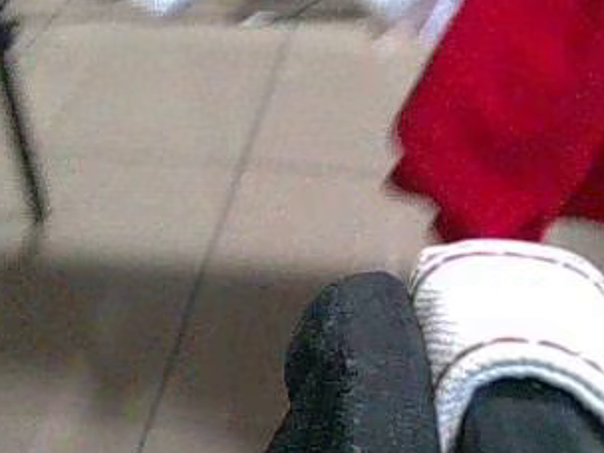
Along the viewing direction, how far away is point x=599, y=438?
It's about 2.6 inches away.
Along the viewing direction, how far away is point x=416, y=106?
It's about 13.8 inches away.
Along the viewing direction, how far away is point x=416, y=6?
It's about 12.3 inches away.
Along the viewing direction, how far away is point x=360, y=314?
It's about 3.1 inches away.
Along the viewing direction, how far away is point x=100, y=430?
It's about 40.9 inches away.
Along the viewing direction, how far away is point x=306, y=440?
It's about 2.6 inches away.
